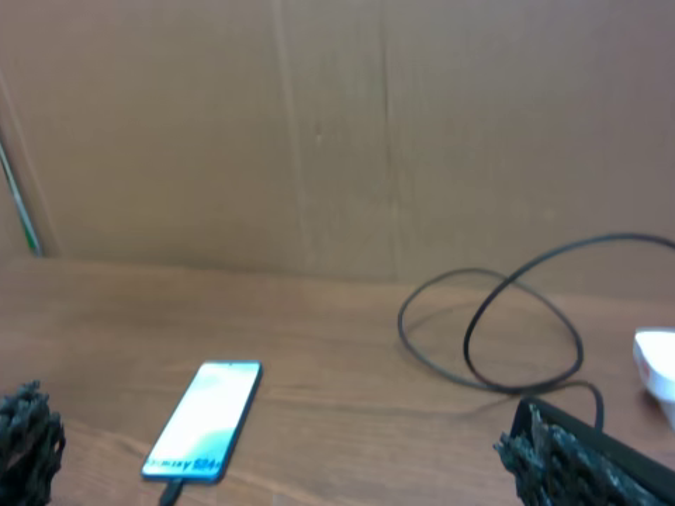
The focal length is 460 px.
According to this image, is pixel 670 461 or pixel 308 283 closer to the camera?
pixel 670 461

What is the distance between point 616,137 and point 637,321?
20.5cm

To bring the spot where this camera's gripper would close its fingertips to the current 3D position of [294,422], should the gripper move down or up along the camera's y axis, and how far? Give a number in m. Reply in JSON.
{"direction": "down", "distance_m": 0.127}

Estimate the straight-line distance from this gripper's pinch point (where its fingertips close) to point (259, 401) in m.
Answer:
0.397

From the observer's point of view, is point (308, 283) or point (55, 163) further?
point (55, 163)

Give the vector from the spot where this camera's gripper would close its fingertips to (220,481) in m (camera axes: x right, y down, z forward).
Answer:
(-0.089, 0.158, 0.281)

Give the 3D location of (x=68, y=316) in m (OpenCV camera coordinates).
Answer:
(-0.426, 0.102, 0.682)

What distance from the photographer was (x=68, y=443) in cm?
42.8

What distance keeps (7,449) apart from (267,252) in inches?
27.22

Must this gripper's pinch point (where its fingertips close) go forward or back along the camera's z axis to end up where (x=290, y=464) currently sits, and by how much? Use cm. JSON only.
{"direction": "forward", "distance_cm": 29.3}

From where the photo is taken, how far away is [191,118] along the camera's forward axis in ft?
2.326

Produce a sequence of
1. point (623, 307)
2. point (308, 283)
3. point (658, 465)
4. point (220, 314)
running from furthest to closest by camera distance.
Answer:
1. point (308, 283)
2. point (220, 314)
3. point (623, 307)
4. point (658, 465)

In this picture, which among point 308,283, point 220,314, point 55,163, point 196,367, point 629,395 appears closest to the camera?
point 629,395

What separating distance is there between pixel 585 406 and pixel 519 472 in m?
0.384

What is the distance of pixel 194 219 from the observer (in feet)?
2.596

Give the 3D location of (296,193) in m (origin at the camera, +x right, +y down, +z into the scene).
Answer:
(-0.065, -0.091, 0.694)

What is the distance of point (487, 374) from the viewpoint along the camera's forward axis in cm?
47.7

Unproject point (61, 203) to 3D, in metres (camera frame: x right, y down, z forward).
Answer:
(-0.599, -0.108, 0.931)

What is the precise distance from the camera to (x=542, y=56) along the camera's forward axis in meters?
0.518

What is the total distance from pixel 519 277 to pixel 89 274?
0.749 meters

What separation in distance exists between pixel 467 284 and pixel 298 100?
346 millimetres

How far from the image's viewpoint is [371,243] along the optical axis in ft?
2.234

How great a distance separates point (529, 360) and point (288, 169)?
40.6 cm

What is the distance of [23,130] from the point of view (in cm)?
88.7

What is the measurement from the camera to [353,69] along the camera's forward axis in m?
0.590

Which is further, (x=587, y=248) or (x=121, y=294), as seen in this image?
(x=121, y=294)

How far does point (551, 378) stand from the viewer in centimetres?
46.3
